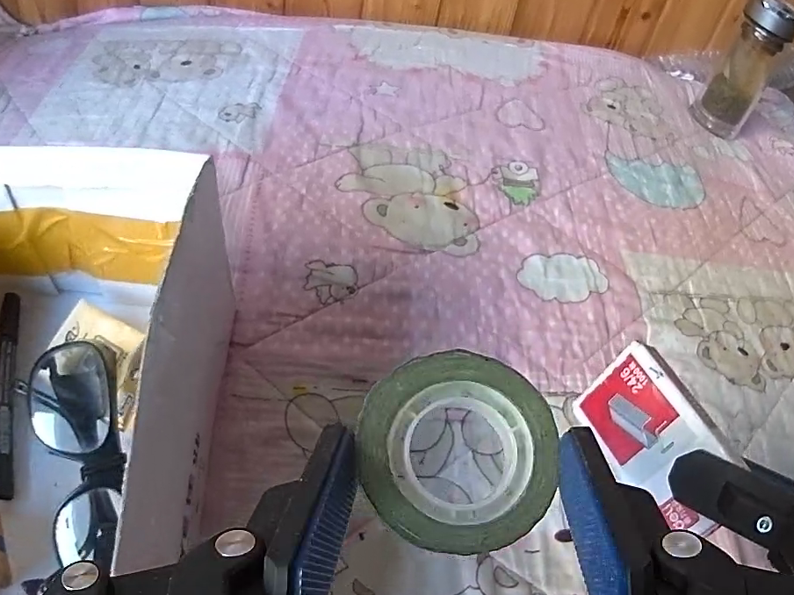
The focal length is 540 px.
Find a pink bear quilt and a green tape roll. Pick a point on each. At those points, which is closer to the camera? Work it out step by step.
Pink bear quilt: at (461, 175), depth: about 42.7 cm
Green tape roll: at (458, 450), depth: about 29.1 cm
Depths: 29.1 < 42.7
Closer: green tape roll
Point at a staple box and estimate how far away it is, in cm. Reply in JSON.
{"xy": [646, 419], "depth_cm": 17.6}
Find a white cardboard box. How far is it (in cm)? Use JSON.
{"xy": [190, 332], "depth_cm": 20.9}
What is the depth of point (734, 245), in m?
0.455
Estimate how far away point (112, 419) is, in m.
0.224
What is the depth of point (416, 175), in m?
0.416
